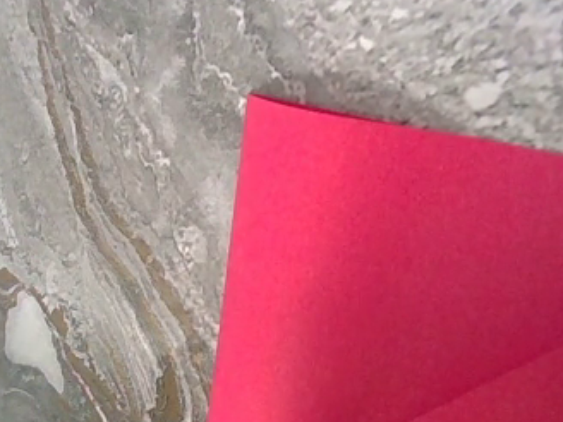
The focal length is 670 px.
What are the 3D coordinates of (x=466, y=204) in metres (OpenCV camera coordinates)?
(0.020, -0.001, 0.071)

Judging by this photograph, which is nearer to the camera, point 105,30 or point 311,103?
point 311,103

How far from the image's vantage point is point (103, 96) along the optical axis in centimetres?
11.0

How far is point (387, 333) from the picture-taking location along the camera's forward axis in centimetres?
7.8

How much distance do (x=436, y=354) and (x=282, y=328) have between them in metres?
0.02

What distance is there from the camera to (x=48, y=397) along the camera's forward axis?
0.433ft

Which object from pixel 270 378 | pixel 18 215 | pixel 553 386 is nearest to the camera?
pixel 553 386

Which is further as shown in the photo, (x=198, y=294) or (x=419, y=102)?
(x=198, y=294)

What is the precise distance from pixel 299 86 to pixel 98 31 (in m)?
0.04

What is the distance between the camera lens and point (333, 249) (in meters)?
0.08

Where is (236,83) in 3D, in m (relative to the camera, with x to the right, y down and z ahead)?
(-0.006, -0.017, 0.092)

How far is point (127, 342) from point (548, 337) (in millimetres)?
72

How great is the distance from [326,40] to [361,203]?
0.02m

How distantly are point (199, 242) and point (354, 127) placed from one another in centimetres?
3.2

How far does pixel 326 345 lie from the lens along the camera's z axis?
0.08m

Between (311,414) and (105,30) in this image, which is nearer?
(311,414)

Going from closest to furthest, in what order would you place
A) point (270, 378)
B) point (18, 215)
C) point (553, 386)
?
point (553, 386) < point (270, 378) < point (18, 215)

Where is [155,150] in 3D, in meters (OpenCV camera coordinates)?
(-0.019, -0.009, 0.104)

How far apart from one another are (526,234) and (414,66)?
2.2cm

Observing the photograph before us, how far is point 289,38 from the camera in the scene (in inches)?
3.38

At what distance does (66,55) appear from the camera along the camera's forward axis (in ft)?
0.38

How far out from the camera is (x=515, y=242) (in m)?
0.07

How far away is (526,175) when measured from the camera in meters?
0.07
